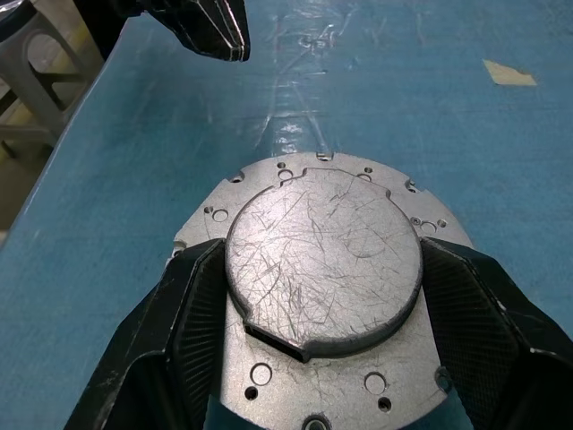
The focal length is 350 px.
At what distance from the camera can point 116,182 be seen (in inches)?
7.44

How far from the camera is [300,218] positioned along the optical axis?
102 mm

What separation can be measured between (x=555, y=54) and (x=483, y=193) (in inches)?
6.12

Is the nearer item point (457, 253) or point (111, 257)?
point (457, 253)

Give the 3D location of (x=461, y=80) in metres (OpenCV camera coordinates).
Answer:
(0.117, -0.091, 0.231)

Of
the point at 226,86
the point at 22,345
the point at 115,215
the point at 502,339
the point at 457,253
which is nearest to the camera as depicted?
the point at 502,339

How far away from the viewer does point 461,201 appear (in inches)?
6.79

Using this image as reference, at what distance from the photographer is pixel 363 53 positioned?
25.7 cm

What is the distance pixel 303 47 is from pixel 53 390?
253 mm

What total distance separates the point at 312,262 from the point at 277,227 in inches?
0.59

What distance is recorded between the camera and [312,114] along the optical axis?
0.706 feet

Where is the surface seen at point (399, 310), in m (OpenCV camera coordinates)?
(0.028, 0.022, 0.085)

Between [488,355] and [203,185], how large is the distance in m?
0.150

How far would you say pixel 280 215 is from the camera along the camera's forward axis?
0.103 metres

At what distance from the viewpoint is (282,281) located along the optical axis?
0.090m

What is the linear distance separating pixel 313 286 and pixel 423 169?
0.409 feet

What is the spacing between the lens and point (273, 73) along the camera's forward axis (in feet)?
0.804

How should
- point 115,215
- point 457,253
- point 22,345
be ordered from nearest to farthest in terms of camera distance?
point 457,253 < point 22,345 < point 115,215

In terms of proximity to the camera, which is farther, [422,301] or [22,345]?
[22,345]

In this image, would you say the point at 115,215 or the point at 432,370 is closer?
the point at 432,370

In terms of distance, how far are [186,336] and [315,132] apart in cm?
16.1

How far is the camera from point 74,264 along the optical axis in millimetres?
160

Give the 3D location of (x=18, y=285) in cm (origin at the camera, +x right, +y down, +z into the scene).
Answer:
(-11.8, 3.0, 15.4)
